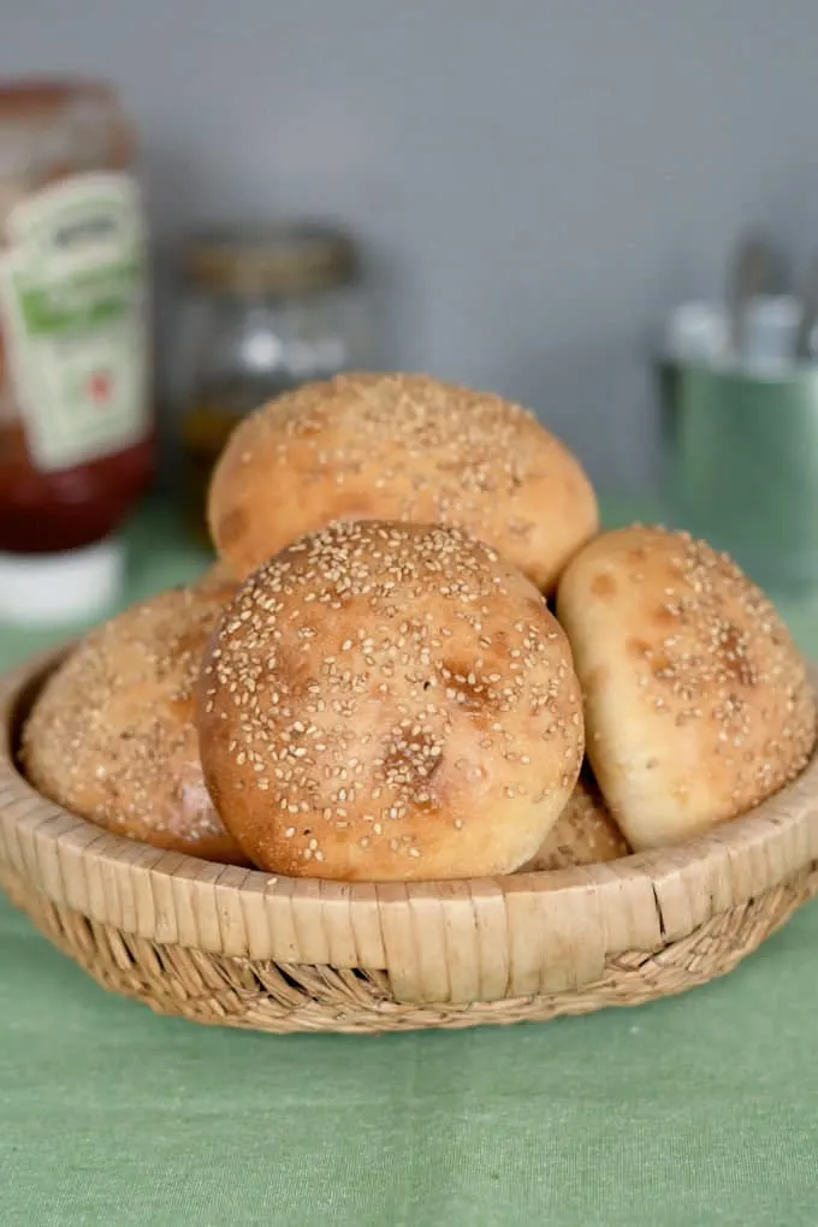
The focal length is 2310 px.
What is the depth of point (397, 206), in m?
0.931
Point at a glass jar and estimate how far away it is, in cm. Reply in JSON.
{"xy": [262, 330], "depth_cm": 88.3}
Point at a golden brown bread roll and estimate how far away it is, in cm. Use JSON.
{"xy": [399, 470], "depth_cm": 62.1}
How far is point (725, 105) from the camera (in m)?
0.903
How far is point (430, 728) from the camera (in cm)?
55.7
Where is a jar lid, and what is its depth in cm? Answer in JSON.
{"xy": [271, 259], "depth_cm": 86.0}
